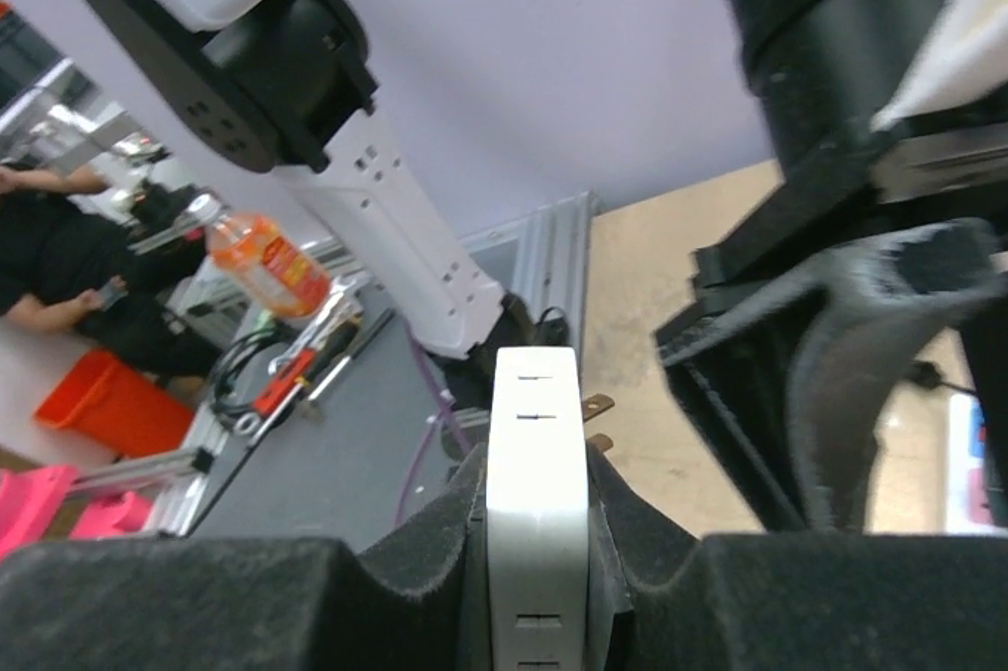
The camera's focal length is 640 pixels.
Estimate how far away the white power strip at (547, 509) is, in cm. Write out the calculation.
Physical size: about 1.5 cm
Opposite edges: (487, 509), (587, 509)
Size in the image = 587 - 487 = 100 px
Distance from the camera = focal length * physical size / size in the image = 640 * 1.5 / 100 = 9.6 cm
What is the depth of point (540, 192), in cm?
79.7
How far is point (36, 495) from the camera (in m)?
0.81
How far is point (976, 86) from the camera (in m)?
0.09
